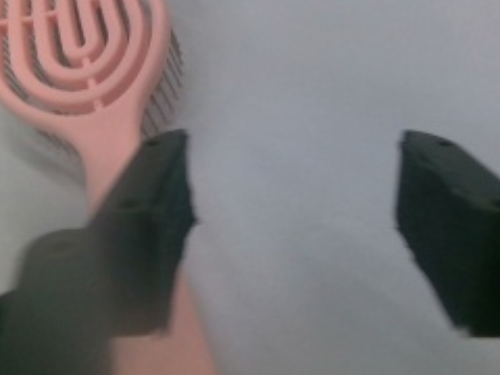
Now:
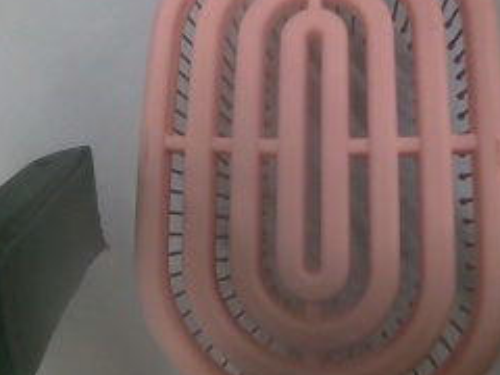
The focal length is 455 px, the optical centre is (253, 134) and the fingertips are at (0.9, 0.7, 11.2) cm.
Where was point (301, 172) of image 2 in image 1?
[68, 15]
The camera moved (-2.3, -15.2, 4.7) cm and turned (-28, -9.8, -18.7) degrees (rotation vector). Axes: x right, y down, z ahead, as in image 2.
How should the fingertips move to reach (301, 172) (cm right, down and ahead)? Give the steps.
In image 1: (68, 15)
Lens distortion: small
Corrected for the turn = (68, 15) rotated by (28, 9.8, 18.7) degrees = (211, -329)
Parallax in y = -329 - 172 = -501 px
Pixels from centre = -329 - 134 = -463 px
Depth = (focal length * move down - pixels from centre * move ahead) / parallax = (455 * (-15.2) - (-463) * 4.7) / (-501) = (-6916 - (-2176.1)) / (-501) = -4739.9 / (-501) = 9.5 cm
Right of the camera = (x - centre x) * depth / focal length = (301 - 253) * 9.5 / 455 = 1.0 cm
Down from the camera = (y - centre y) * depth / focal length = (172 - 134) * 9.5 / 455 = 0.8 cm
From the fingertips = (right, down, depth) - fingertips = (1.0, 0.8, 9.5) - (0.9, 0.7, 11.2) = (0.1, 0.1, -1.7) cm
Between the fingers? yes
